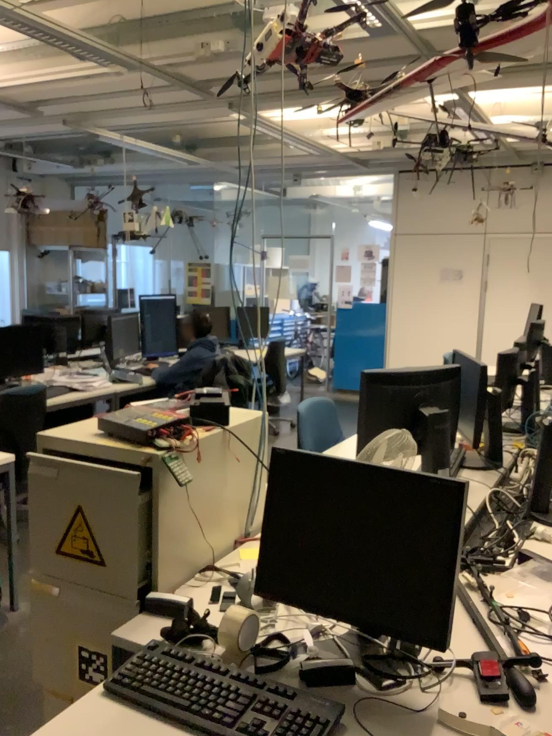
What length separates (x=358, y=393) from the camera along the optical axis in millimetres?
2543

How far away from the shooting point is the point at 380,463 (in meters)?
1.86

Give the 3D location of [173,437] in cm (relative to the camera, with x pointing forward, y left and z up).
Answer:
(183, 28, -19)

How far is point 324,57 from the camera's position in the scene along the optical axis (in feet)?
7.88

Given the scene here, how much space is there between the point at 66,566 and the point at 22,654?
1.23 m

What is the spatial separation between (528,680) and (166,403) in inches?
45.4

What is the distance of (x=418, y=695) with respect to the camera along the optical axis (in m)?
1.33

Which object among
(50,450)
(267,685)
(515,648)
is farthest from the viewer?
(50,450)

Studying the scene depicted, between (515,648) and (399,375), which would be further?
(399,375)

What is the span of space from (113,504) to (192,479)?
0.23 metres

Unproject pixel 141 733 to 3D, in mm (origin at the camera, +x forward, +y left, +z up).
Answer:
(1220, 242, -659)

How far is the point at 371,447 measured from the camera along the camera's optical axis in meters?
2.03

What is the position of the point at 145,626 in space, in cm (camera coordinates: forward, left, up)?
(158, 31, -61)

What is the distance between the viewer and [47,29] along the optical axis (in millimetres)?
3530

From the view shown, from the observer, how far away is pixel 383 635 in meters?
1.47

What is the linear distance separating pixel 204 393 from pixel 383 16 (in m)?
1.14

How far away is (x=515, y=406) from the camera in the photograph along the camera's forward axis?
12.6 ft

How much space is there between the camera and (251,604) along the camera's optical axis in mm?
1686

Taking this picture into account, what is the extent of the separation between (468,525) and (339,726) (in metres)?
1.28

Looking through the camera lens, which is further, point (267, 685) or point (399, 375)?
point (399, 375)

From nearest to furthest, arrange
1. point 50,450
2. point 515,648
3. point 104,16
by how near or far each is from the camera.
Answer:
point 515,648, point 50,450, point 104,16

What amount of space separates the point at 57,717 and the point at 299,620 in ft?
1.89

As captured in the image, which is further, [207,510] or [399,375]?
[399,375]
